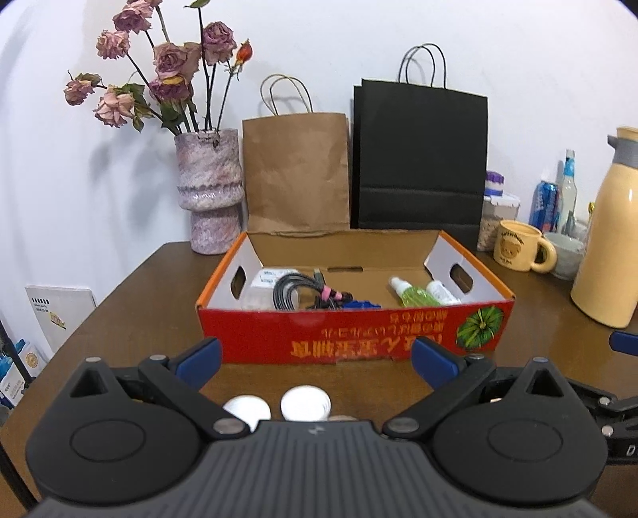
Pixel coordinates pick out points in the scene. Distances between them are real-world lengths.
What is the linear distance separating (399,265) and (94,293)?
88.2 cm

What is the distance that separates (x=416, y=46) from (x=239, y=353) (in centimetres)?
65.1

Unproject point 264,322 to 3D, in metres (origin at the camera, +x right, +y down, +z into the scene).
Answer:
(-0.048, 0.052, 0.268)

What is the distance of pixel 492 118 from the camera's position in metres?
0.554

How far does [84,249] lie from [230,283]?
0.673 meters

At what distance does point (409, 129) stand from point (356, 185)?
147 mm

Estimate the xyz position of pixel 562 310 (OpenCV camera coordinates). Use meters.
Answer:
(0.397, 0.072, 0.358)

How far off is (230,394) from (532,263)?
57.5 cm

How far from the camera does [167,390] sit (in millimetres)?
71

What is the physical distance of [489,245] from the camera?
57.0cm

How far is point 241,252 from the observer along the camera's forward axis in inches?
16.62

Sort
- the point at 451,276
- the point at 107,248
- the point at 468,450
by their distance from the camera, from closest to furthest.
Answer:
the point at 468,450 < the point at 451,276 < the point at 107,248

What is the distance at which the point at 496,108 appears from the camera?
1.776 ft

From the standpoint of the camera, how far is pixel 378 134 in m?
0.480

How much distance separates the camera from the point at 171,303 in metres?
0.407

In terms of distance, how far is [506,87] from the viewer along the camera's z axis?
51.5cm

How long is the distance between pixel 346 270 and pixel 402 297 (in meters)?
0.136

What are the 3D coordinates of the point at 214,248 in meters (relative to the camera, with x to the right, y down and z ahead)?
(-0.202, -0.035, 0.564)

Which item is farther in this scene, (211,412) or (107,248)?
(107,248)

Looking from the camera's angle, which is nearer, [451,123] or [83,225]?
[451,123]

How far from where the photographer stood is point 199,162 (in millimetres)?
480

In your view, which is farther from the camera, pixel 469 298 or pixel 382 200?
pixel 382 200

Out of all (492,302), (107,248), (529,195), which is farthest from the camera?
(107,248)
